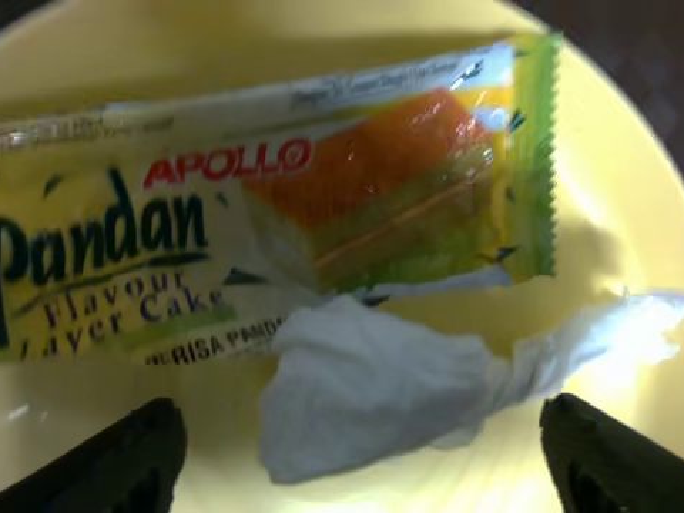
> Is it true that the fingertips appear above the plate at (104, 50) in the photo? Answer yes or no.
no
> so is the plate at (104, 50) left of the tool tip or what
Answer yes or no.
yes
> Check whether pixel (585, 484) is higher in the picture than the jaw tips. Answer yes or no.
no
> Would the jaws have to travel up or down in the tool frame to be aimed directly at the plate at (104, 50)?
up
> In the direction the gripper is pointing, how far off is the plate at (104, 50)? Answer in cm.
2.5cm
